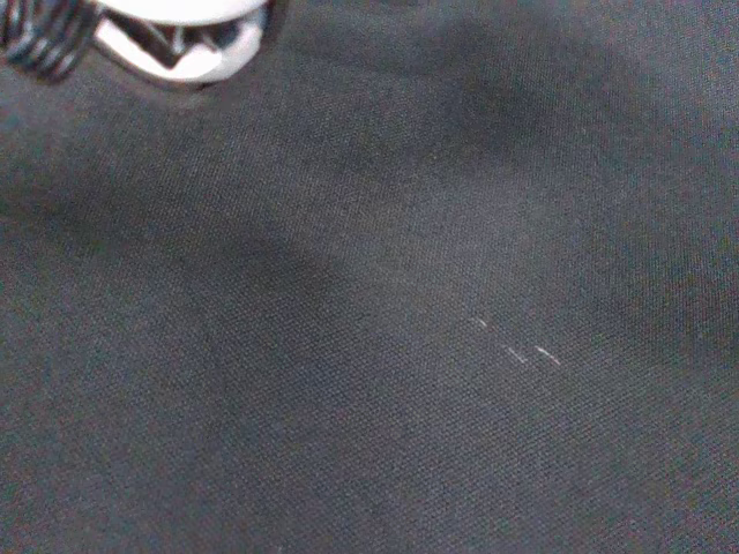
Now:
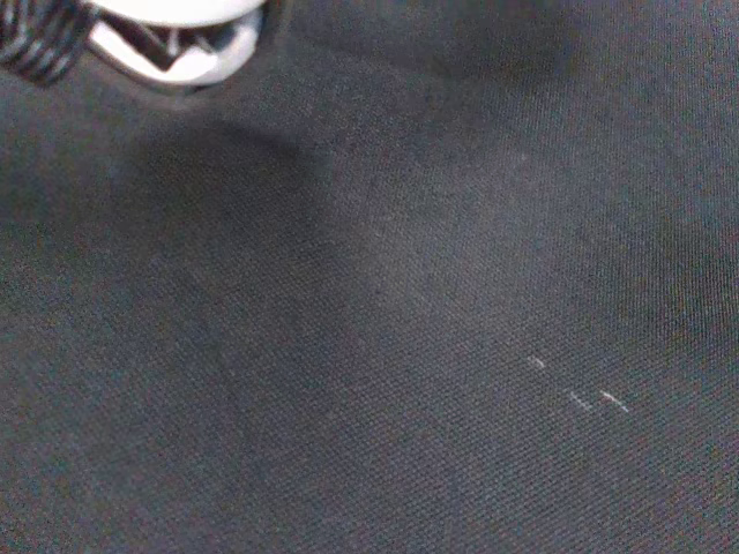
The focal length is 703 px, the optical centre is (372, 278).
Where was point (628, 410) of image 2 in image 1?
[560, 362]
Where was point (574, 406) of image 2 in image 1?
[510, 359]
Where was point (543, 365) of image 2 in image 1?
[485, 325]
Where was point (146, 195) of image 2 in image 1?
[140, 182]
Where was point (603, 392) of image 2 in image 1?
[538, 348]
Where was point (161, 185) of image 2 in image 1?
[153, 173]
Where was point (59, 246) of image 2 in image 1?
[66, 225]
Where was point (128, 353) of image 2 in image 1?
[125, 314]
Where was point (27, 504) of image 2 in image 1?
[38, 438]
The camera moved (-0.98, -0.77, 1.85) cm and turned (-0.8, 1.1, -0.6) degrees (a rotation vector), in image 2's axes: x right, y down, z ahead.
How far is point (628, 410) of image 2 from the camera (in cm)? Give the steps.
Same point in image 1: (560, 362)
Lens distortion: small
With the camera's turn undone = (560, 362) rotated by (0.8, -1.1, 0.6) degrees = (544, 354)
Shift in x = 544 − 628 = -84 px
Pixels from centre = 544 − 372 = 172 px
Depth = (focal length × move right − pixels from centre × move ahead) / shift = (703 × (-0.98) − 172 × 1.85) / (-84) = (-688.94 − 318.2) / (-84) = -1007.14 / (-84) = 12.0 cm
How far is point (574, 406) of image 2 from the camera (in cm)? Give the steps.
Same point in image 1: (510, 359)
Lens distortion: small
With the camera's turn undone = (510, 359) rotated by (0.8, -1.1, 0.6) degrees = (495, 350)
Shift in x = 495 − 574 = -79 px
Pixels from centre = 495 − 372 = 123 px
Depth = (focal length × move right − pixels from centre × move ahead) / shift = (703 × (-0.98) − 123 × 1.85) / (-79) = (-688.94 − 227.55) / (-79) = -916.49 / (-79) = 11.6 cm
